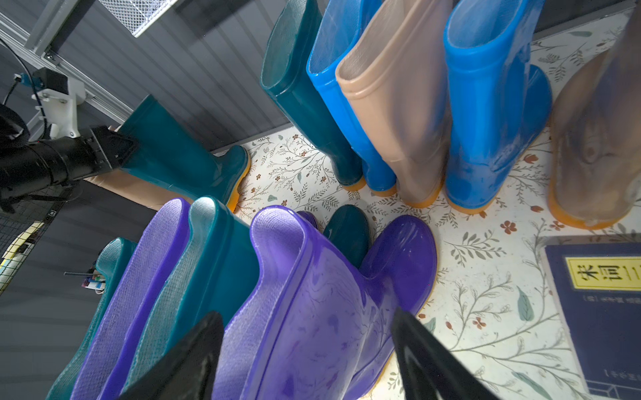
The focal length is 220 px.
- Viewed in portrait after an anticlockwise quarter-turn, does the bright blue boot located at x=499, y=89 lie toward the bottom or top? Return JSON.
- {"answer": "top"}
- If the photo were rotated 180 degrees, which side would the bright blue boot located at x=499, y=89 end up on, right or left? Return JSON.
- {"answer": "left"}
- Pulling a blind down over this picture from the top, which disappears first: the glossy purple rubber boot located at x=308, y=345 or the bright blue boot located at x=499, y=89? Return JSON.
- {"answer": "the bright blue boot"}
